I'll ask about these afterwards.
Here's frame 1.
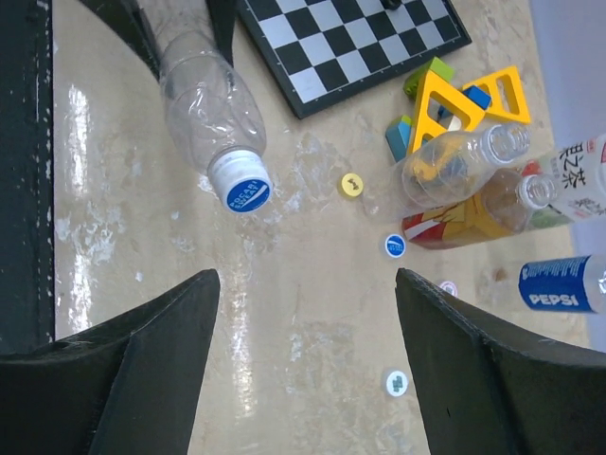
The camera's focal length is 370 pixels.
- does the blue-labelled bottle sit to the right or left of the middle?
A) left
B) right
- B
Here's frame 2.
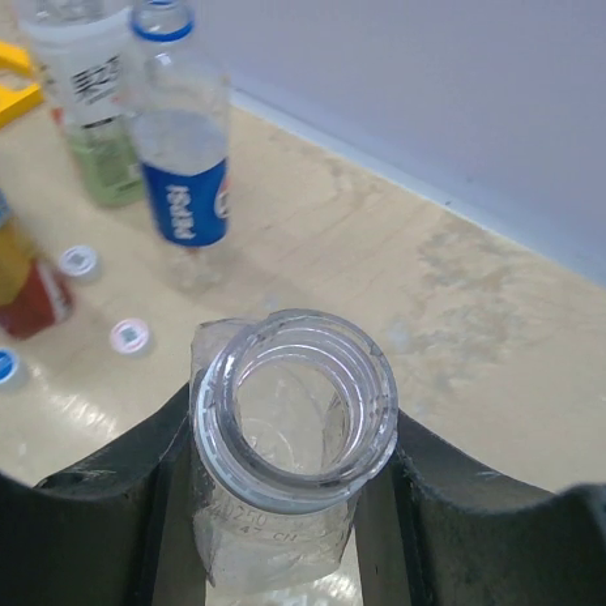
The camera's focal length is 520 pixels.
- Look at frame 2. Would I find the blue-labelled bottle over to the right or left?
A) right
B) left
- B
